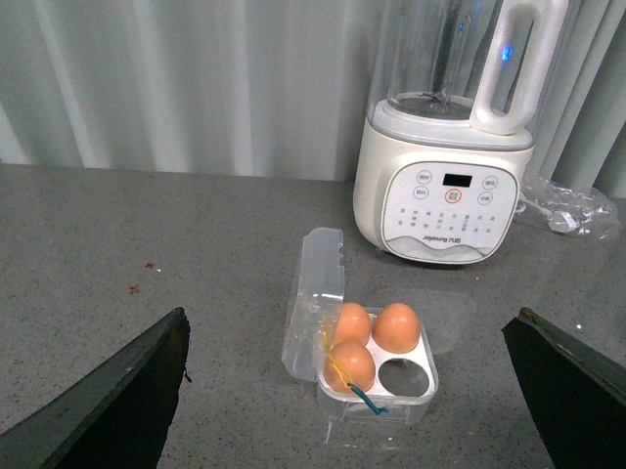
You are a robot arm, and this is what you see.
Q: How far away from the viewer does the spot at pixel (39, 167) sit?
[a] 398 millimeters
[b] 115 millimeters
[c] 214 millimeters
[d] 741 millimeters
A: [d] 741 millimeters
Q: From the camera, how far is the box at (384, 403)?
[a] 168 millimeters
[b] 290 millimeters
[c] 860 millimeters
[d] 499 millimeters
A: [b] 290 millimeters
Q: distance from camera to the spot at pixel (37, 323)?
[a] 198 millimeters
[b] 387 millimeters
A: [b] 387 millimeters
Q: For my depth test, please say which of the spot at pixel (448, 310) and the spot at pixel (597, 140) is the farther object.
[a] the spot at pixel (448, 310)
[b] the spot at pixel (597, 140)
A: [b] the spot at pixel (597, 140)
Q: Quick one: how much further out is the spot at pixel (414, 299) than the spot at pixel (232, 414)?
[a] 18 millimeters
[b] 70 millimeters
[c] 36 millimeters
[d] 140 millimeters
A: [d] 140 millimeters
Q: Say whether the spot at pixel (29, 128) is located less than 1400 millimeters from the camera that shot this.
[a] Yes
[b] No
A: [a] Yes
